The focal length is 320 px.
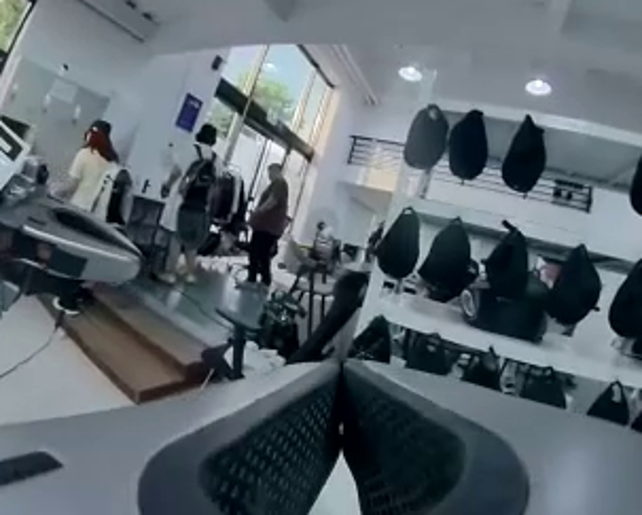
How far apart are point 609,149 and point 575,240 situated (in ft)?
1.443

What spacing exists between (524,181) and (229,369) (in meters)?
1.555

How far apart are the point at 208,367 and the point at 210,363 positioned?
0.604 m

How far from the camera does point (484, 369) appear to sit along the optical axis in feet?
3.335

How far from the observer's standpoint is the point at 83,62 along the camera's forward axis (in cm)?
247.8

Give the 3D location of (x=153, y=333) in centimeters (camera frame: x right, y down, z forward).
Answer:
(-121.6, 57.6, 223.5)

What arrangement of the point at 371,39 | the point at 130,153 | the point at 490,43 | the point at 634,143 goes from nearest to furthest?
the point at 634,143 < the point at 490,43 < the point at 371,39 < the point at 130,153

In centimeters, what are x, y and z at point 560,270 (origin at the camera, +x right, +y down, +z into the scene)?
(80.2, 6.5, 92.7)

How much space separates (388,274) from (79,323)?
2.321 metres

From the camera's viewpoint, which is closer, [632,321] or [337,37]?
[632,321]

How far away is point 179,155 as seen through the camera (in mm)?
3882

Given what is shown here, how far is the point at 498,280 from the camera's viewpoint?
39.68 inches

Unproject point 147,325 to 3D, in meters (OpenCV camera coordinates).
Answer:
(-1.319, 0.539, 2.328)

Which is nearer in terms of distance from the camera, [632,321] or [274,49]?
[632,321]

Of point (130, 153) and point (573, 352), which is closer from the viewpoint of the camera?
point (573, 352)

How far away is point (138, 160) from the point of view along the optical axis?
11.214 ft

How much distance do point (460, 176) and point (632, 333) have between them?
85.2cm

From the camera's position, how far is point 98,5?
224.4cm

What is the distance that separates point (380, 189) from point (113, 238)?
6788mm

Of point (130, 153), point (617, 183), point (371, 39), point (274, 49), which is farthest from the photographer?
point (274, 49)

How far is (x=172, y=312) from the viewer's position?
8.756 feet

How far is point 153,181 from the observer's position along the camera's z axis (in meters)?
3.687

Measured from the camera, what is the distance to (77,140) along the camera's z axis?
2429 millimetres
